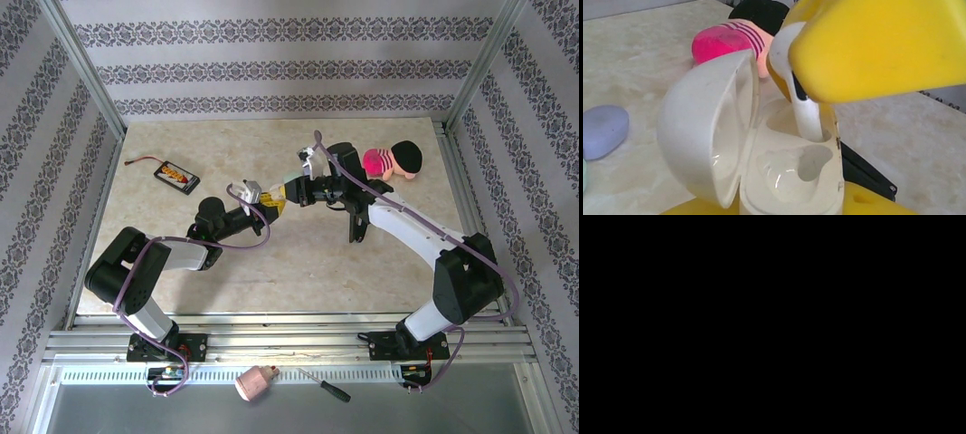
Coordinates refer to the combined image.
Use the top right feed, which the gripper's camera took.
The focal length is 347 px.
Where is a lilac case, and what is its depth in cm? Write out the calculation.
Location: (596, 131)
Edges: (584, 111), (612, 152)
Size in the image = √((612 - 584)² + (152 - 111)²) = 50 px
Actual size ≈ 4.5 cm
Distance from the camera = focal length · actual size / size in the image = 347 · 4.5 / 50 = 31.2 cm
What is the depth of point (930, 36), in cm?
6.5
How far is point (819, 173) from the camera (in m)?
0.071
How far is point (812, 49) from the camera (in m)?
0.072
